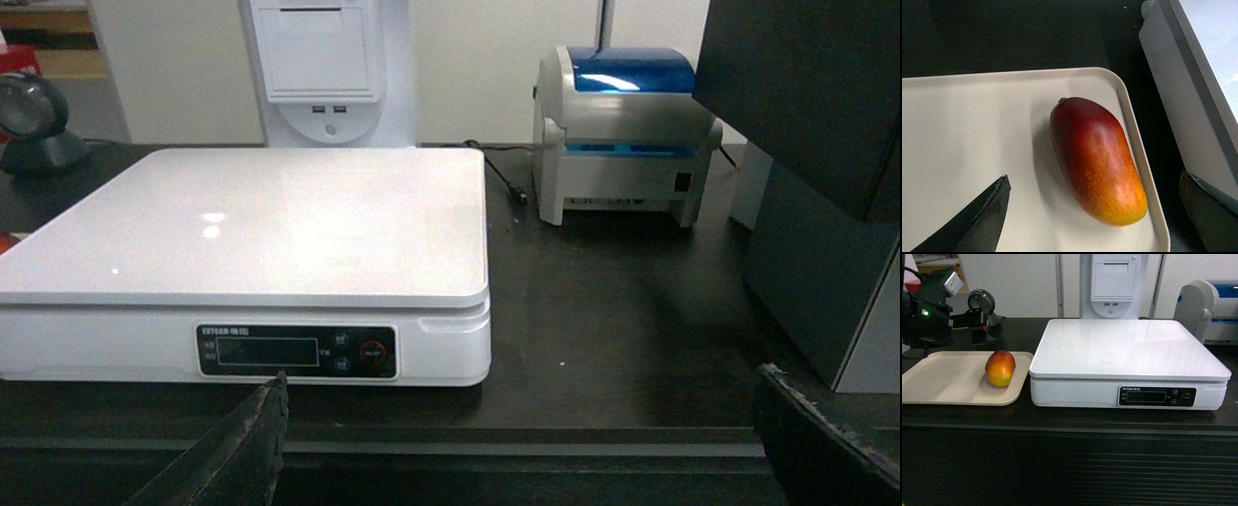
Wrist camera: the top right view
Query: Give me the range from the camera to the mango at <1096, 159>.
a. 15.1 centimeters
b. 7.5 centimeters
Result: a.
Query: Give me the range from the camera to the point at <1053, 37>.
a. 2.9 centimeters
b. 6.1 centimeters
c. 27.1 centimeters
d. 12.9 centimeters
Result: c.
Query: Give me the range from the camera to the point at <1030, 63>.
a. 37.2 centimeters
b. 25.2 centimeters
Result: b.
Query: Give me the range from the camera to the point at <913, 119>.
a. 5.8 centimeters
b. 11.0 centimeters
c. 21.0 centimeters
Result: c.
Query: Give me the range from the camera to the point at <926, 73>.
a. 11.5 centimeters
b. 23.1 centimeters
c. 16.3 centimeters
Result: b.
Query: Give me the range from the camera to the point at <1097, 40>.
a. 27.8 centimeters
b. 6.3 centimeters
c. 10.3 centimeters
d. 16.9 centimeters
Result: a.
